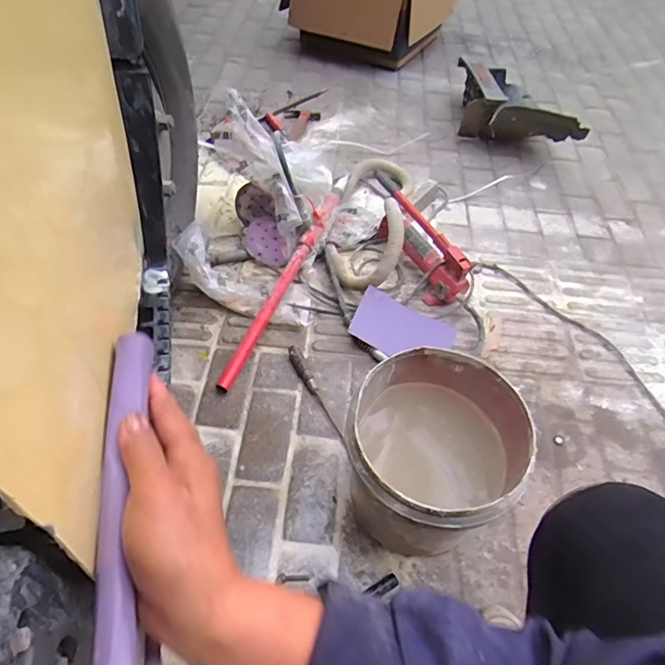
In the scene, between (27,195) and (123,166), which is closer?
(27,195)

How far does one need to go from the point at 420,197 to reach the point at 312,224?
1.231ft

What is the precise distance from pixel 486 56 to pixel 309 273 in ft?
5.558

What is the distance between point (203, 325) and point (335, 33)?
1.518 meters

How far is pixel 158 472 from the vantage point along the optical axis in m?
0.319

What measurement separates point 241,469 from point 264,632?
2.075ft

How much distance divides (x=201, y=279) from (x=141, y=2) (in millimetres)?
518

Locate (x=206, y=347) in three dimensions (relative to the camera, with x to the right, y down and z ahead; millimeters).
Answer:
(-279, 34, 1091)

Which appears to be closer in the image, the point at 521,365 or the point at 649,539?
the point at 649,539

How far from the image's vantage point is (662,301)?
1232mm

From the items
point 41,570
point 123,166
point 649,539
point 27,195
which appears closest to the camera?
point 41,570

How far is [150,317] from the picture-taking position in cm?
55.4

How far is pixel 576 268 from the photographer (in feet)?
4.399

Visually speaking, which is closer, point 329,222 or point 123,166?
point 123,166

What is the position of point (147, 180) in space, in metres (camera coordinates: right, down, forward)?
(-0.206, -0.169, 0.551)

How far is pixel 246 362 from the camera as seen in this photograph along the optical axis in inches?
41.42

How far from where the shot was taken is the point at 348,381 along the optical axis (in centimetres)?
104.0

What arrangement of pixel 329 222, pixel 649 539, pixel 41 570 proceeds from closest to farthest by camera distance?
pixel 41 570, pixel 649 539, pixel 329 222

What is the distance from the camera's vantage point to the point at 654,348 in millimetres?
1121

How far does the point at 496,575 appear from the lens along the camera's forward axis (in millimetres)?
813

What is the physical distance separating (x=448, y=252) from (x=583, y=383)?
0.409m

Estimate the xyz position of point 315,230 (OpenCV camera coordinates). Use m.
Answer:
(-0.043, -0.257, 1.245)

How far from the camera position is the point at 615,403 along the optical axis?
102.9 centimetres
